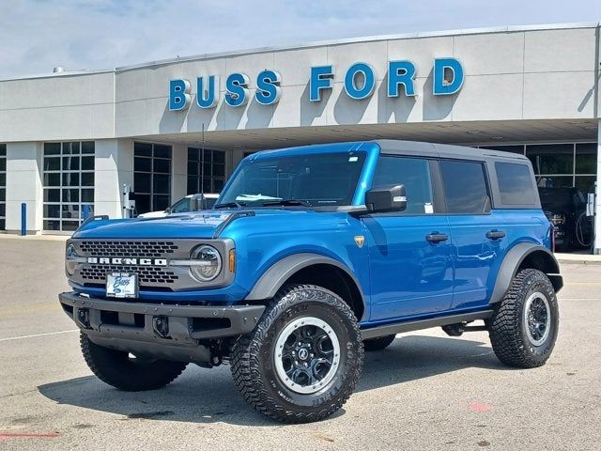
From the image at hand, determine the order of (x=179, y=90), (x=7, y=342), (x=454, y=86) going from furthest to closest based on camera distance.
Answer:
(x=179, y=90)
(x=454, y=86)
(x=7, y=342)

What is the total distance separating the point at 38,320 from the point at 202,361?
21.3ft

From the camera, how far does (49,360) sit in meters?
8.17

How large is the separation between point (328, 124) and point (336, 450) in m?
22.1

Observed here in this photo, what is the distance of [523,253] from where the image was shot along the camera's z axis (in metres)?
7.61

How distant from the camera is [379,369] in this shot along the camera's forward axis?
7.64 m

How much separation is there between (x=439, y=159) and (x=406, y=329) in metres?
1.63

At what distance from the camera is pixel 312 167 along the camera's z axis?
682 centimetres

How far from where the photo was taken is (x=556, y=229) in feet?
81.6

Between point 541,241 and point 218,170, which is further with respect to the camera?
point 218,170

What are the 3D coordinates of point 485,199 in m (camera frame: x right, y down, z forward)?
(1.71, -0.24, 7.57)

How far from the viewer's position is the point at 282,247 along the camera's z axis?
559 centimetres

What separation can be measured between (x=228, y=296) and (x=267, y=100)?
74.3 feet

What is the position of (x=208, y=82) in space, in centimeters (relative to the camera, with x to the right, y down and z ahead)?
(-325, -504, 2881)

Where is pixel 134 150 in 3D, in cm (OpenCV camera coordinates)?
(-672, -302, 3319)

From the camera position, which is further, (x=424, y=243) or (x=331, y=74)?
(x=331, y=74)

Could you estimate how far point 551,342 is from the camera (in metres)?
7.83

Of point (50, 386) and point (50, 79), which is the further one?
point (50, 79)

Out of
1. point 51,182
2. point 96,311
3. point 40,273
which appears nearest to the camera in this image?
point 96,311

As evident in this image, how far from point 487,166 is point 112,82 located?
1026 inches

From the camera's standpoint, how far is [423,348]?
8.91 meters

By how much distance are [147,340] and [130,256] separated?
629 mm

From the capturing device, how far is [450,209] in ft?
23.4
